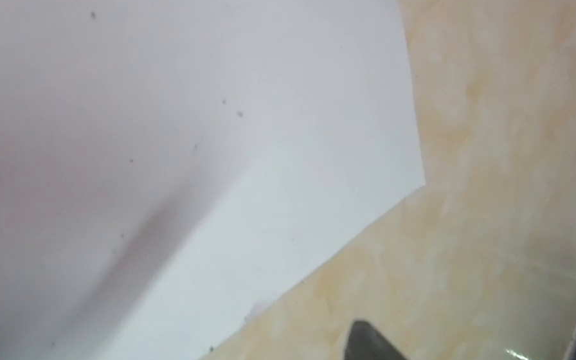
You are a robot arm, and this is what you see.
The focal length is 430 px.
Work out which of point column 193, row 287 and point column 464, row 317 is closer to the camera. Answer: point column 193, row 287
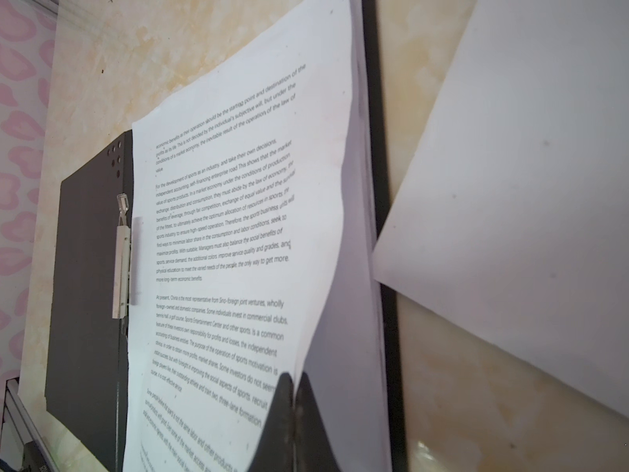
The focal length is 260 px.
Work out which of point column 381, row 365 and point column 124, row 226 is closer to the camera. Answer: point column 381, row 365
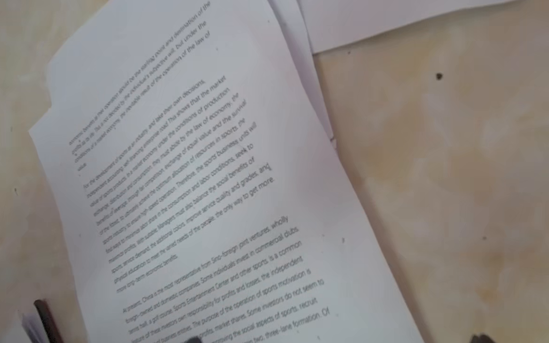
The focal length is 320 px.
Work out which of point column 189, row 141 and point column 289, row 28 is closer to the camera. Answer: point column 289, row 28
